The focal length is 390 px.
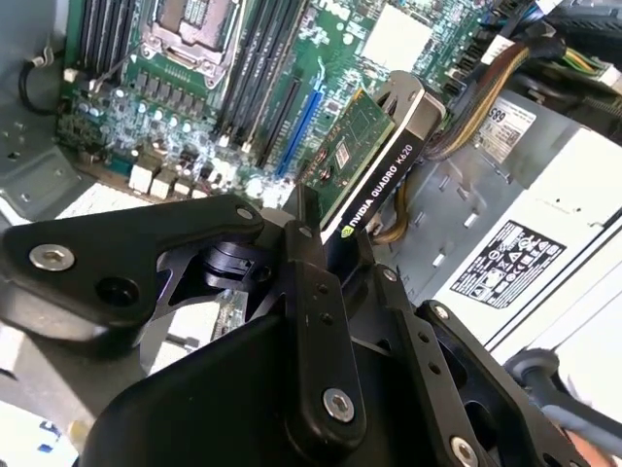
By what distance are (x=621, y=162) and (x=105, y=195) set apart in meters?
0.38

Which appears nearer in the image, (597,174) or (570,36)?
(597,174)

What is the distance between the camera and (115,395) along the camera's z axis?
6.1 cm

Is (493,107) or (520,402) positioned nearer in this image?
(520,402)

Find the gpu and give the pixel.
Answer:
(364,146)

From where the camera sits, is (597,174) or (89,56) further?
(89,56)

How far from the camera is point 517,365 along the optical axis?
56.9cm

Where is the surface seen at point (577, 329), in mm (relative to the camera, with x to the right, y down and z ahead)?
(377, 136, 536)

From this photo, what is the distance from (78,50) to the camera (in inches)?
12.66

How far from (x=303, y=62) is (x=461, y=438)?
0.32 metres

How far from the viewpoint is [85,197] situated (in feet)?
1.06

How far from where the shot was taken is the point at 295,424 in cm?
6.1

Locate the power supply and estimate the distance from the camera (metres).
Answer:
[544, 204], 0.240 metres

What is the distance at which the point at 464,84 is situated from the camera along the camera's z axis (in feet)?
1.08

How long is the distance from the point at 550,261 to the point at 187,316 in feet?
1.37

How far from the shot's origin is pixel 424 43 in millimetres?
316

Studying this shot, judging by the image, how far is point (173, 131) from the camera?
0.36 m

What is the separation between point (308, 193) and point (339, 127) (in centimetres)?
4.0

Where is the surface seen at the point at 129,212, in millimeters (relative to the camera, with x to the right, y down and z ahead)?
(-40, -4, 85)
